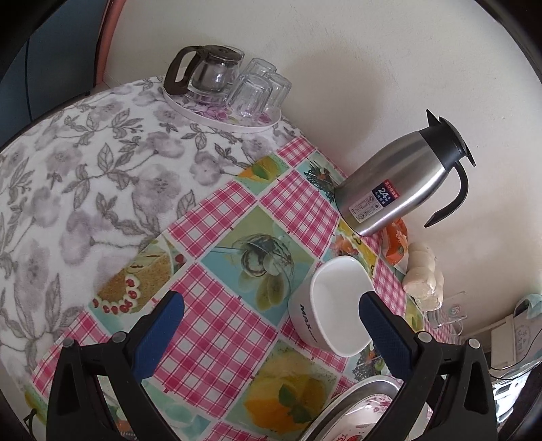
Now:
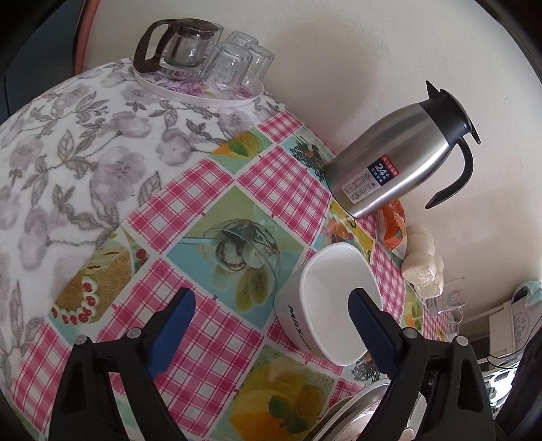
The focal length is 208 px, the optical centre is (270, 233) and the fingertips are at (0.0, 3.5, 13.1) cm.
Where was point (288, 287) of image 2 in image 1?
[300, 292]
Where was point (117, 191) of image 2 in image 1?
[158, 204]
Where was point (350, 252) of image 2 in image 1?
[352, 264]
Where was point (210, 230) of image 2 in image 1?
[237, 242]
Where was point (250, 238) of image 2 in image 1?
[269, 250]
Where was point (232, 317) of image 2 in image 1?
[253, 314]
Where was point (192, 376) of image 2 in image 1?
[216, 362]
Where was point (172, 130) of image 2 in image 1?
[203, 153]
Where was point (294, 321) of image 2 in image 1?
[305, 320]
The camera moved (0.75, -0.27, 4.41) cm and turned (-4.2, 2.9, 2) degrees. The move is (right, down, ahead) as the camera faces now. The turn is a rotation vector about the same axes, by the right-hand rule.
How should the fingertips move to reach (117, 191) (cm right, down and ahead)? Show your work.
Same point in image 1: (158, 204)
Lens distortion: too large to triangulate
Depth ≈ 16.2 cm
Right of the camera ≈ -15.0 cm
Down from the camera ≈ -4.1 cm
Offset = (right, down, depth) - fingertips = (-15.0, -4.1, 16.2) - (0.0, 3.5, 13.1) = (-15.0, -7.6, 3.1) cm
Between the fingers? no
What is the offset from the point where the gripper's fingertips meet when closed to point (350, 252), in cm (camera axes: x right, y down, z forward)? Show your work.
Same point in image 1: (352, 264)
Lens distortion: too large to triangulate
Depth ≈ 20.4 cm
Right of the camera ≈ 8.3 cm
Down from the camera ≈ 2.0 cm
Offset = (right, down, depth) - fingertips = (8.3, 2.0, 20.4) - (0.0, 3.5, 13.1) = (8.3, -1.5, 7.3) cm
Between the fingers? no
